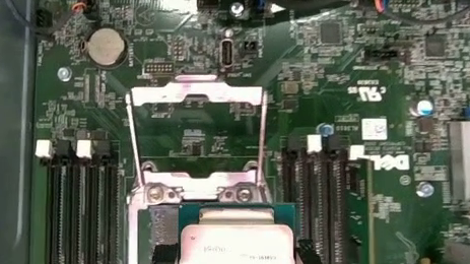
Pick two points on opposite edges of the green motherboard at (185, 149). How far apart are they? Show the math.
Actual size ≈ 21.8 cm
Edge pixels: (36, 149), (455, 149)
Size in pixels = 455 − 36 = 419 px
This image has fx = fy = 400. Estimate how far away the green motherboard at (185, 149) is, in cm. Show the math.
Depth = focal length × actual size / size in pixels = 400 × 21.8 / 419 = 20.8 cm
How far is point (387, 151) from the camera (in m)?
0.217
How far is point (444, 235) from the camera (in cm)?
21.3
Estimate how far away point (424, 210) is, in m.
0.214
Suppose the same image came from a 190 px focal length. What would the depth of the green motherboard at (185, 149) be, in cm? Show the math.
Depth = focal length × actual size / size in pixels = 190 × 21.8 / 419 = 9.9 cm
